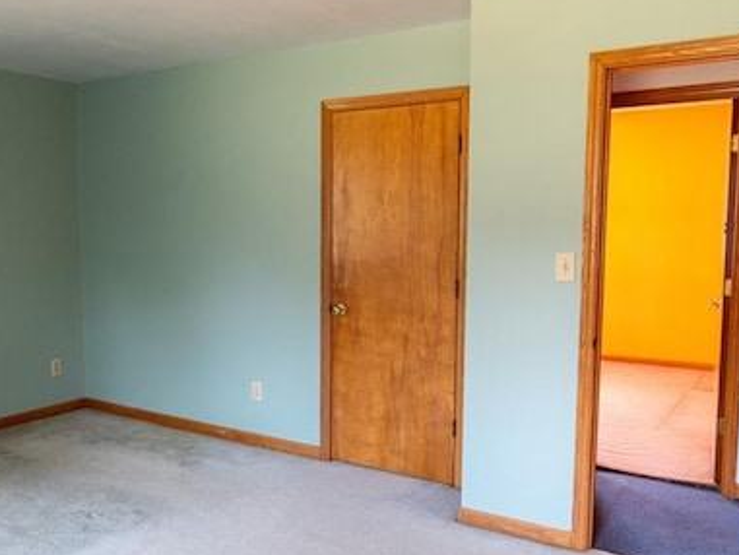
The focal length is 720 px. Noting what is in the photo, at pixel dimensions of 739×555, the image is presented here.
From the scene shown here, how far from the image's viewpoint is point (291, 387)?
13.9ft

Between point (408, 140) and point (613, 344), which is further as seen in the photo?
point (613, 344)

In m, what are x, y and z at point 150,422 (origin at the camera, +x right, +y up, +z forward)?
(-1.51, -1.00, 4.77)

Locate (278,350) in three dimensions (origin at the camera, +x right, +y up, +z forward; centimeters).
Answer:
(-55, -44, 427)

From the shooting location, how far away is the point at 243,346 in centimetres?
439

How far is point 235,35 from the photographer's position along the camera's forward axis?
12.2ft

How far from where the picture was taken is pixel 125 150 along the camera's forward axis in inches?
187

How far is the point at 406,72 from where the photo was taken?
378 centimetres

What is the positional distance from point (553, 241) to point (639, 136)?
4923 millimetres

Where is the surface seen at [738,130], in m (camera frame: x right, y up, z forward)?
(1.82, 0.73, 3.90)

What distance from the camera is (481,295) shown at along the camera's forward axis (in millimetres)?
3263

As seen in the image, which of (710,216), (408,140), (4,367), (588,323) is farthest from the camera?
(710,216)

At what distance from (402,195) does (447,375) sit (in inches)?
38.5

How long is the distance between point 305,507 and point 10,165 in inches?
117

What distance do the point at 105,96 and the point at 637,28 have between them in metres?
3.41

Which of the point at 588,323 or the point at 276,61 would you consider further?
the point at 276,61

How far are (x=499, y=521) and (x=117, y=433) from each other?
252cm

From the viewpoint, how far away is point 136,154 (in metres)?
4.70

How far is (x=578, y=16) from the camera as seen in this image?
300 centimetres

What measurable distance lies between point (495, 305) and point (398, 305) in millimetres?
796

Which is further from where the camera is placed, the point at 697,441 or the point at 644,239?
the point at 644,239

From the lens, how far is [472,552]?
3029 millimetres

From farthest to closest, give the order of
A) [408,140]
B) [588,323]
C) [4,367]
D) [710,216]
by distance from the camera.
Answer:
1. [710,216]
2. [4,367]
3. [408,140]
4. [588,323]
